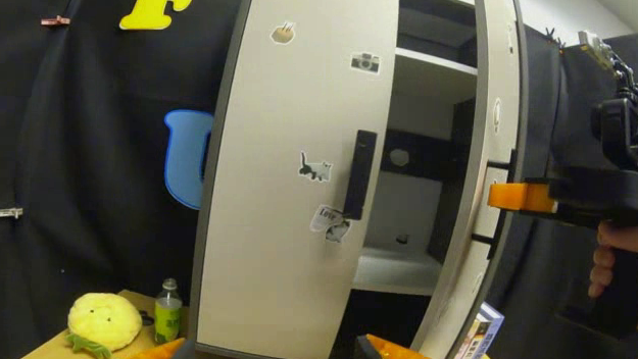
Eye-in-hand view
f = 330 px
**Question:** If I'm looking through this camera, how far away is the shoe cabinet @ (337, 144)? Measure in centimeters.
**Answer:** 50.3 cm

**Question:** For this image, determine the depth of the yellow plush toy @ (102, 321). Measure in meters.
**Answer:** 0.540 m

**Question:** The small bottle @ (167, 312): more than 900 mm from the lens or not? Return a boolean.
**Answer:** False

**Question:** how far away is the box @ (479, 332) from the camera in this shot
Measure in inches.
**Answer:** 23.3 in

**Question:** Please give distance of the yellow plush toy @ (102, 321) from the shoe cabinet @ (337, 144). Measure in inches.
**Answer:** 25.7 in

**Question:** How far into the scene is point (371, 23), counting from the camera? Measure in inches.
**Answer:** 19.5 in

